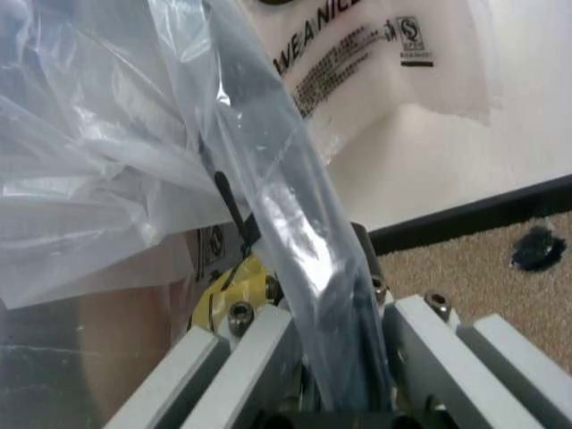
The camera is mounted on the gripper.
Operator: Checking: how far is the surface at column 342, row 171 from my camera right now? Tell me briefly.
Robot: From the lens, the surface at column 342, row 171 is about 422 millimeters away.
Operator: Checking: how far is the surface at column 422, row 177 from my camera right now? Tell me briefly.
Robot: From the lens, the surface at column 422, row 177 is about 411 millimeters away.
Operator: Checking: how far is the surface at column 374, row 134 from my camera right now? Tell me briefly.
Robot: From the lens, the surface at column 374, row 134 is about 380 millimeters away.
